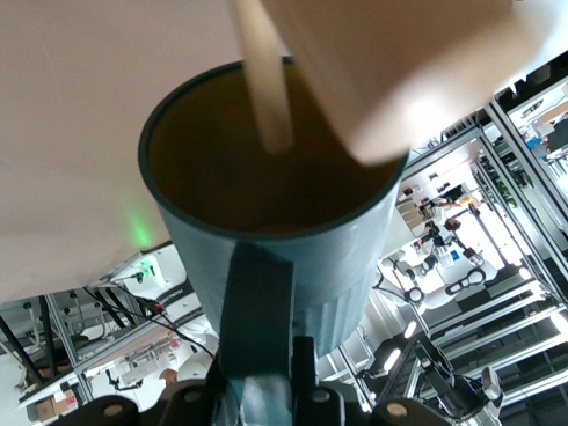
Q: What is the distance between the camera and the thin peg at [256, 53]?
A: approx. 14.0 centimeters
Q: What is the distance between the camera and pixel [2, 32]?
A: approx. 36.4 centimeters
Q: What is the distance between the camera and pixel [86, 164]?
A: approx. 61.9 centimeters
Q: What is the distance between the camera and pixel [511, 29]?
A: approx. 10.5 centimeters
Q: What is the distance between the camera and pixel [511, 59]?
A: approx. 11.0 centimeters
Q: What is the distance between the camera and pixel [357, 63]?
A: approx. 10.9 centimeters
